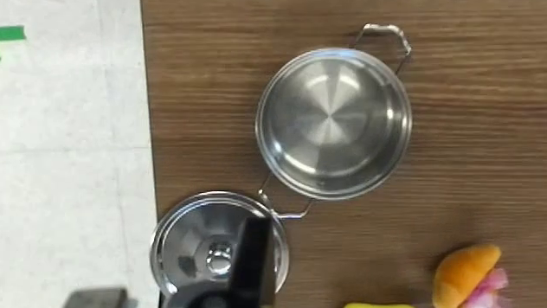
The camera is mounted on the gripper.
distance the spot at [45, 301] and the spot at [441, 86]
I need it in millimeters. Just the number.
1037
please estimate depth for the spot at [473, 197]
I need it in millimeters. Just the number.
443
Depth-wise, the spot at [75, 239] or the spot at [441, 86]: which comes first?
spot at [441, 86]
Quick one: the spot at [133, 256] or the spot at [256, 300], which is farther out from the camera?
spot at [133, 256]
